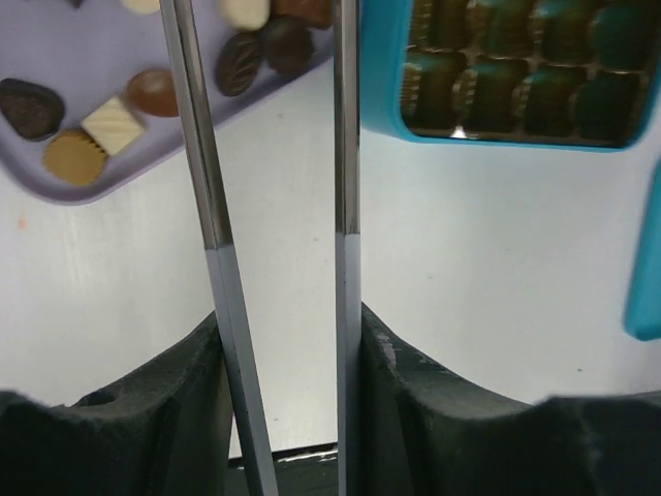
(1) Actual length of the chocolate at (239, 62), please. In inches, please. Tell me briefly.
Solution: Measured end to end, the chocolate at (239, 62) is approximately 1.3 in.
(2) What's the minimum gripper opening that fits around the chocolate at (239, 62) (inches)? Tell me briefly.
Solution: The span of the chocolate at (239, 62) from edge to edge is 0.9 in.
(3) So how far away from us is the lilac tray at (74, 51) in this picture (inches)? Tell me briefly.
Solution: The z-distance from the camera to the lilac tray at (74, 51) is 9.2 in.
